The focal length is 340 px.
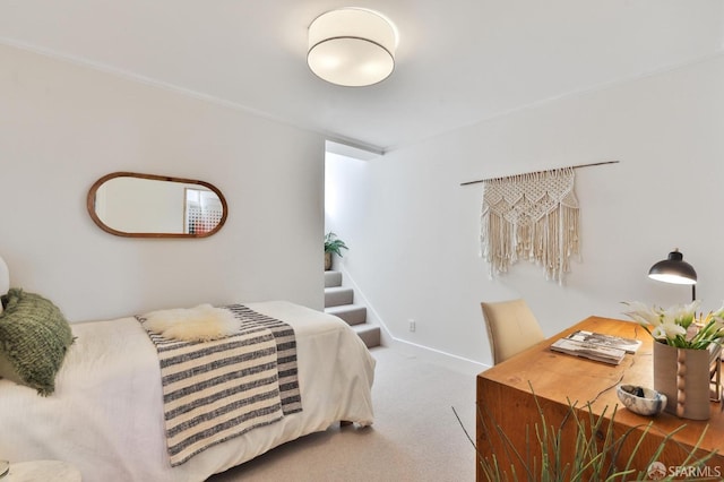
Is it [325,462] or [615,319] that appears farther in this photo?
[615,319]

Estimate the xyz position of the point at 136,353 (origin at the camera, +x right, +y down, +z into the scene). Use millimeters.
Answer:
(-1051, 524, 1599)

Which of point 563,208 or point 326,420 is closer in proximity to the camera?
point 326,420

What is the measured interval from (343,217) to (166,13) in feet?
9.94

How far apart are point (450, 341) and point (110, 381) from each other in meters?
2.71

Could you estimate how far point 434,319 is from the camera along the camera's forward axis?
3.46 meters

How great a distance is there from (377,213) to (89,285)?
2.73 meters

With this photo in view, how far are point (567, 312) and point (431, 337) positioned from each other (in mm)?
1310

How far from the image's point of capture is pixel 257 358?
73.3 inches

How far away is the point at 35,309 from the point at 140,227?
3.20 ft

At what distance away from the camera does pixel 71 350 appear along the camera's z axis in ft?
5.19

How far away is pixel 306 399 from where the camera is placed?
2.00 meters

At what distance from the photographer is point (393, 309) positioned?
390 centimetres

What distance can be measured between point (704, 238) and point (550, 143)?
113 cm

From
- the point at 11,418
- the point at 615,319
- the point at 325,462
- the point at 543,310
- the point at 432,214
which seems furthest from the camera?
the point at 432,214

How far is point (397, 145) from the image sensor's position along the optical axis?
3779 mm

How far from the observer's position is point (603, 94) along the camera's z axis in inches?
95.0

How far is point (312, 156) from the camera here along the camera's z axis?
3.35m

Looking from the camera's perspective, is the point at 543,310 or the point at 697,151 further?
the point at 543,310

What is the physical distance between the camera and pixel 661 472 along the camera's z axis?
767mm

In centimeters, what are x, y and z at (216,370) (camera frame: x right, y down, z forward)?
(-73, 65, 173)

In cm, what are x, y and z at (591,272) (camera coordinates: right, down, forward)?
(165, 22, 248)

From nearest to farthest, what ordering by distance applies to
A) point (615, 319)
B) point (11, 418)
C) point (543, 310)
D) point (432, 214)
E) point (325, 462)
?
1. point (11, 418)
2. point (325, 462)
3. point (615, 319)
4. point (543, 310)
5. point (432, 214)
